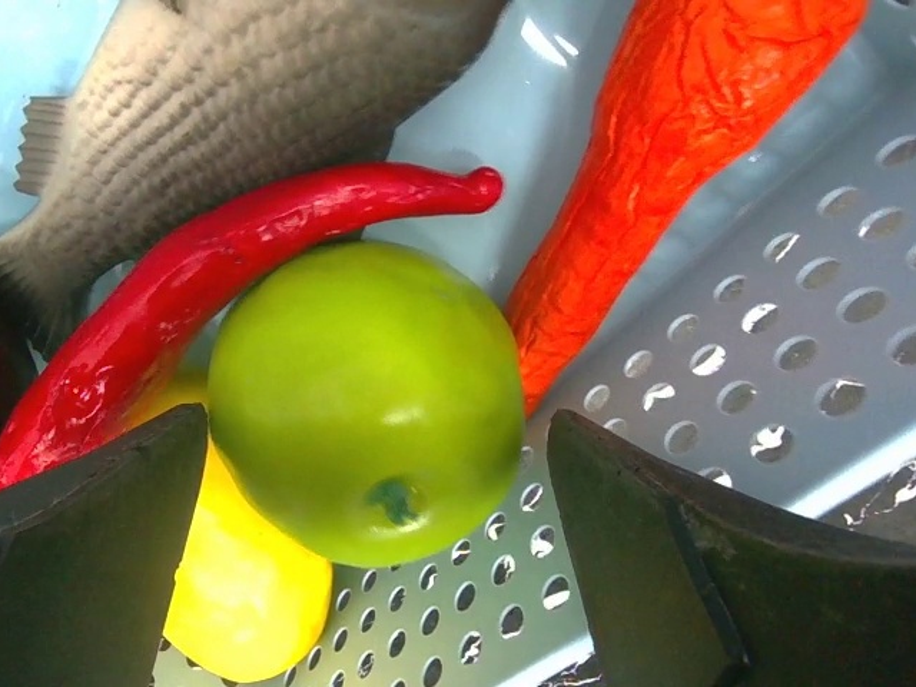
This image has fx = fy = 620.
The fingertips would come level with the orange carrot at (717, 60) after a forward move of 1.4 inches.
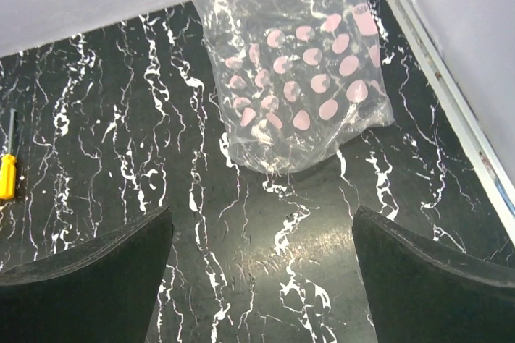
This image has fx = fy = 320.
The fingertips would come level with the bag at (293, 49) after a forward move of 12.6 inches.
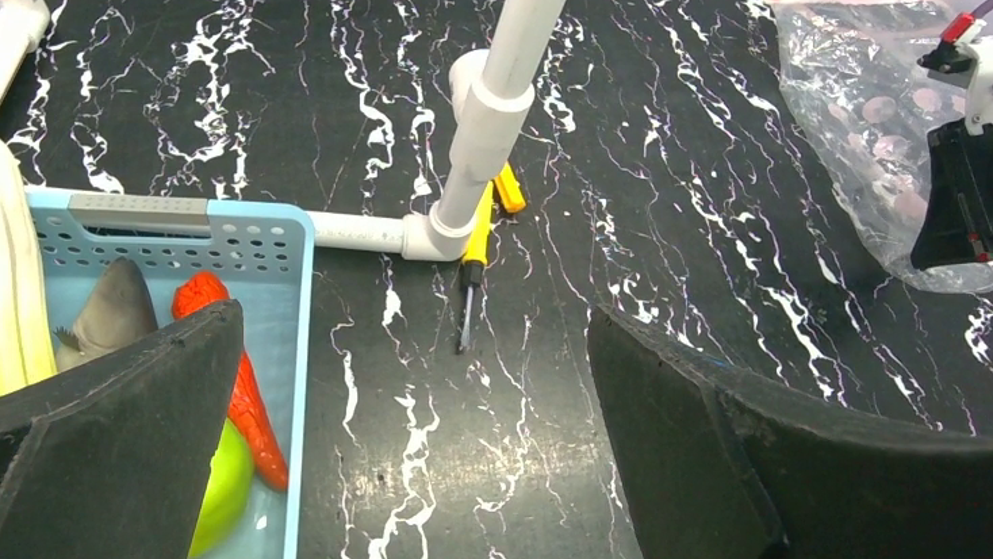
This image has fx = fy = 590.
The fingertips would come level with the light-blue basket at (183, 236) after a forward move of 6.4 inches.
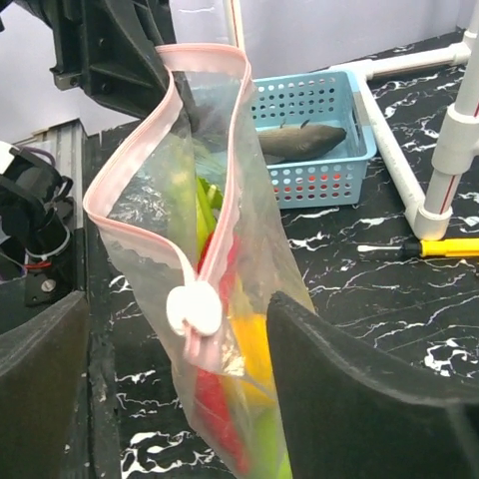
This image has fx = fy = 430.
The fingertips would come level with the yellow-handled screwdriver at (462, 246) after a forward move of 8.5 inches.
